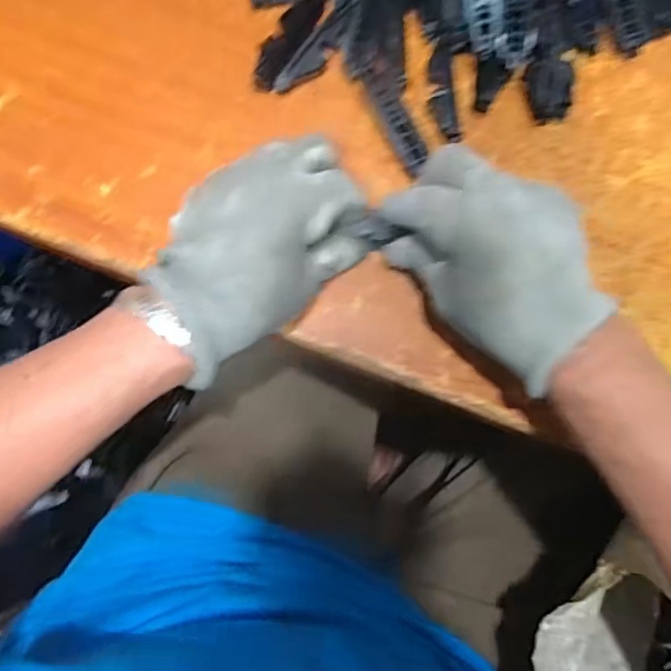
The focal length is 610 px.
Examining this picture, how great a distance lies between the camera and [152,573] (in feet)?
1.323

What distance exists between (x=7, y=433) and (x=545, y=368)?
25.2cm

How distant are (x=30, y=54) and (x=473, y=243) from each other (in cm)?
32.0

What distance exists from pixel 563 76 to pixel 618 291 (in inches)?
5.47

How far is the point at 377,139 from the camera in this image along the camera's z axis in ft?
1.266

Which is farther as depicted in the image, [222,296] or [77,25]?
[77,25]

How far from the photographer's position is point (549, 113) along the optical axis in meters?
0.388

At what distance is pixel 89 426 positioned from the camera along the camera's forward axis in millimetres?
287

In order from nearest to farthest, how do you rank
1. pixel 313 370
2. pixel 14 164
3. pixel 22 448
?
1. pixel 22 448
2. pixel 14 164
3. pixel 313 370

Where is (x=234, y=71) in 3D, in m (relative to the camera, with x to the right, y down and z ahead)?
(-0.067, -0.174, 0.390)

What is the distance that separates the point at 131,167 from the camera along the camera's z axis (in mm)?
374

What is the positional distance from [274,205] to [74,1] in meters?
0.251

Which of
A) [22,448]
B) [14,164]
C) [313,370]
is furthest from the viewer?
[313,370]

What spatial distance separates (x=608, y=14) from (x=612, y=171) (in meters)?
0.104

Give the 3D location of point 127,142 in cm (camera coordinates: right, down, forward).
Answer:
(-13.2, -12.3, 37.9)

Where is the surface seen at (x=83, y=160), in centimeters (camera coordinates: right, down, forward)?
(-15.8, -11.0, 37.5)

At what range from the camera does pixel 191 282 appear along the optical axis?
0.295 m

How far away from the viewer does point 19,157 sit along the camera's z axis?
1.226ft

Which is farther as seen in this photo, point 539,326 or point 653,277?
point 653,277

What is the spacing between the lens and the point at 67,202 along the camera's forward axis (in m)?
0.370

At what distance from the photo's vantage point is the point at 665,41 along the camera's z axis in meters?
0.409

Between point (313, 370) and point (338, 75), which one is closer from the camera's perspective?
point (338, 75)

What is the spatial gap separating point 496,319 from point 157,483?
0.912 feet
